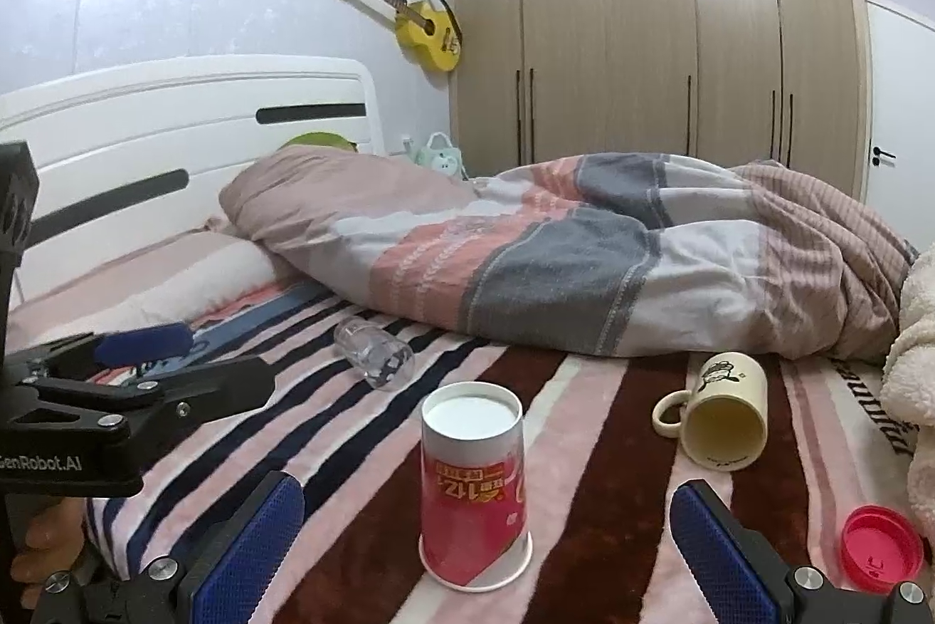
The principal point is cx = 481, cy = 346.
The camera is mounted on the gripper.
Estimate where the cream mug is relative to the camera in 3D, returning x, y, z in meters with axes x forward, y left, z up. 0.350, -0.218, -0.068
Determine the 3D coordinates of the red paper cup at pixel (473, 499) in the camera frame, defined as x forward, y left, z up, and express them in meters. 0.233, 0.004, -0.080
